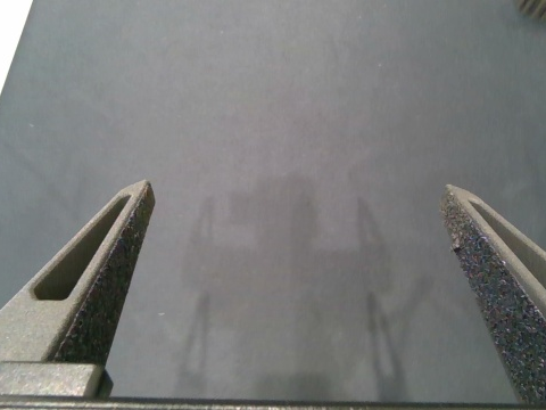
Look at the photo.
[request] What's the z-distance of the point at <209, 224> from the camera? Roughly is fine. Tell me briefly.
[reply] The depth of the point at <209, 224> is 254 mm.
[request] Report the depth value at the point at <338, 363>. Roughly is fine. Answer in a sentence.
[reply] The image puts the point at <338, 363> at a depth of 217 mm.
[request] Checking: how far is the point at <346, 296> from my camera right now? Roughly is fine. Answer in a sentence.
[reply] The point at <346, 296> has a depth from the camera of 233 mm.
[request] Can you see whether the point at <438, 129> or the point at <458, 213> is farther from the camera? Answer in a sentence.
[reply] Between the point at <438, 129> and the point at <458, 213>, the greater distance from the camera belongs to the point at <438, 129>.
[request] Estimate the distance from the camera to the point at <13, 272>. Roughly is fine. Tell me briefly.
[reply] The depth of the point at <13, 272> is 243 mm.
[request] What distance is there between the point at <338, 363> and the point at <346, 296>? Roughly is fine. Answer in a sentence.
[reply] The point at <338, 363> and the point at <346, 296> sit about 40 mm from each other.
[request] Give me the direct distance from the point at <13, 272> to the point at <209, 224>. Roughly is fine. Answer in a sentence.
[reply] The Euclidean distance from the point at <13, 272> to the point at <209, 224> measures 136 mm.
